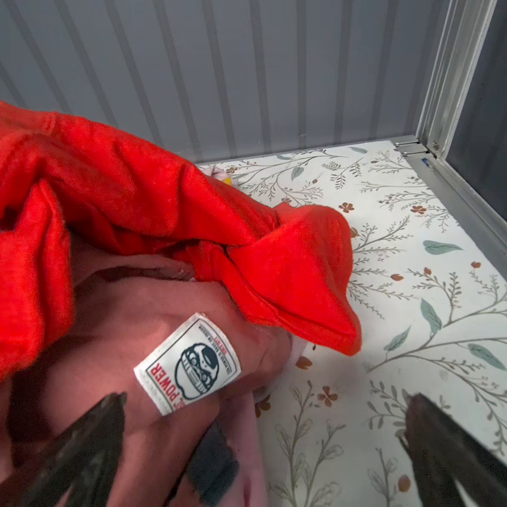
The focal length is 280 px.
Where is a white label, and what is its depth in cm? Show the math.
Location: (191, 365)
Edge pixels: (167, 337), (207, 394)
Apparent size = √((207 - 167)² + (394 - 337)²) = 70 px
Physical size ≈ 3.2 cm
Depth = focal length · physical size / apparent size = 280 · 3.2 / 70 = 12.8 cm
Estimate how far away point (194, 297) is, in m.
0.149
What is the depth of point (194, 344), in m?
0.134
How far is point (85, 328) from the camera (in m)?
0.116
